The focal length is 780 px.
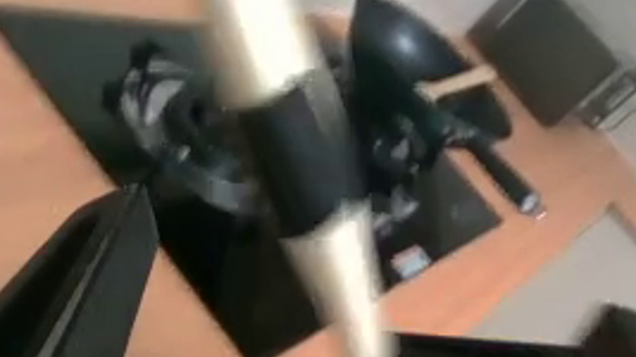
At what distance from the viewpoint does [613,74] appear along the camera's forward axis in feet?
5.028

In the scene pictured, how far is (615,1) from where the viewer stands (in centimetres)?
172.9

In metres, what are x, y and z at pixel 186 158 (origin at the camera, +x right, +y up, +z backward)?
(-0.127, 0.019, -0.786)

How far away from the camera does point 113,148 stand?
2.405 feet

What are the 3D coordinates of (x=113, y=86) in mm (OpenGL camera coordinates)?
(-201, 90, -797)

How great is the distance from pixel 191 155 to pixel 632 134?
124.5cm

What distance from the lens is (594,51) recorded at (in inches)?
60.51

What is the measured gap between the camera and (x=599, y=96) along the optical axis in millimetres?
1597

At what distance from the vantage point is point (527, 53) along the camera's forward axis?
1617 mm

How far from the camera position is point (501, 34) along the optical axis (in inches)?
63.76

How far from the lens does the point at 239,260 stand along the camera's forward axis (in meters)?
0.760

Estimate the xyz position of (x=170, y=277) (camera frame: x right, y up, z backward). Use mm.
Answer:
(-124, -85, -666)

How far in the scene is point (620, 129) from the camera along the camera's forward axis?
172.7 cm
